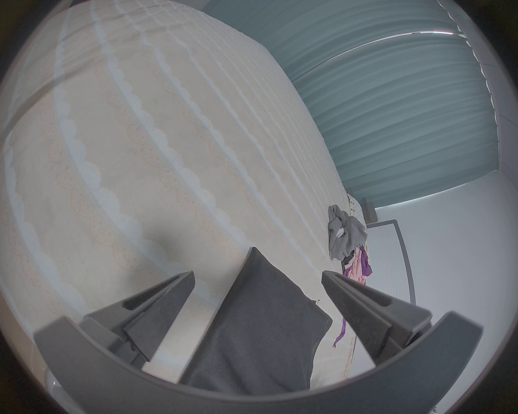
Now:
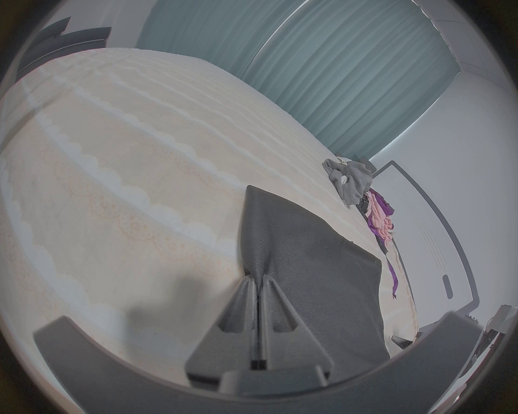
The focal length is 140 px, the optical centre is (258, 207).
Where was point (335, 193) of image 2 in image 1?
[325, 244]
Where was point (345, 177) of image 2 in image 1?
[342, 230]
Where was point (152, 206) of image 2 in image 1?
[167, 262]
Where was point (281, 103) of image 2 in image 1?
[320, 121]
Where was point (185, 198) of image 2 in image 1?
[195, 257]
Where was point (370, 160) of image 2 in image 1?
[376, 209]
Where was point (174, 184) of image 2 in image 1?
[189, 241]
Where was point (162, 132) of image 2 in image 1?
[189, 167]
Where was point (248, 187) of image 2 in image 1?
[252, 249]
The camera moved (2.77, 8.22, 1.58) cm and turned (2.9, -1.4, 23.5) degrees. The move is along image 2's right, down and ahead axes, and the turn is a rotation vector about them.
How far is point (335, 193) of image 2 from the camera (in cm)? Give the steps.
In image 1: (325, 244)
Lens distortion: too large to triangulate
Depth by eye ≈ 38.7 cm
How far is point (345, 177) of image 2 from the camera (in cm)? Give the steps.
In image 1: (342, 230)
Lens distortion: too large to triangulate
Depth by eye ≈ 43.4 cm
